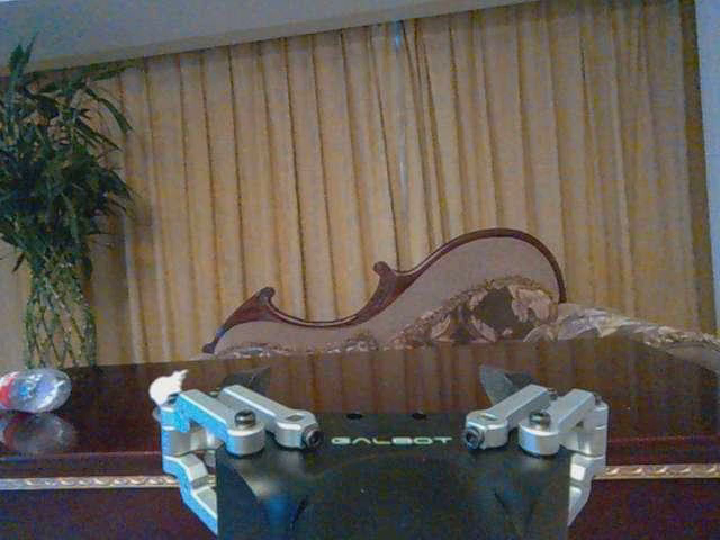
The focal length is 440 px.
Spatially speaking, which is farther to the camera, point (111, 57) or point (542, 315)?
point (111, 57)

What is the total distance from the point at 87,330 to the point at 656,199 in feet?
10.24

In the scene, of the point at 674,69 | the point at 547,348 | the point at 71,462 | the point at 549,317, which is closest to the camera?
the point at 71,462

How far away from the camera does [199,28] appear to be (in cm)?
235.1

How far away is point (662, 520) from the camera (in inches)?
16.89

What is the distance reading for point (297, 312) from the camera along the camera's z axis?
2.64 m

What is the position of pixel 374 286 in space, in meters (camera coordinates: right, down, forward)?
(0.107, 0.077, 2.598)

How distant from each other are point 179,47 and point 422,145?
59.74 inches

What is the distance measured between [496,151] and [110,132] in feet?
7.70

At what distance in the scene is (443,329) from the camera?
1.77 meters

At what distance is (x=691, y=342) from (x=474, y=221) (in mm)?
1529

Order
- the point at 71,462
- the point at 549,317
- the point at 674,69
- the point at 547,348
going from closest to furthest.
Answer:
the point at 71,462 < the point at 547,348 < the point at 549,317 < the point at 674,69

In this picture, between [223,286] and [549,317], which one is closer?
[549,317]

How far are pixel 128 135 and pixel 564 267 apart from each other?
2.73m

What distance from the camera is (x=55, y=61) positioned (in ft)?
8.33

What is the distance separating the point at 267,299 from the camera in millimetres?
2127

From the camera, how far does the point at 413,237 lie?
2.56 metres

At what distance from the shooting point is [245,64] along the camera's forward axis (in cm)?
263.7

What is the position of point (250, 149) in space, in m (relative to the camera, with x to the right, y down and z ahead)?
(-0.636, -0.749, 2.646)

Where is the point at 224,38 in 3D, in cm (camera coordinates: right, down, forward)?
(-74.9, -133.6, 248.6)

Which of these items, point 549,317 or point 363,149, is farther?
point 363,149

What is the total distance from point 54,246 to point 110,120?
40.57 inches

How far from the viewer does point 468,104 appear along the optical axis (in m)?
2.53
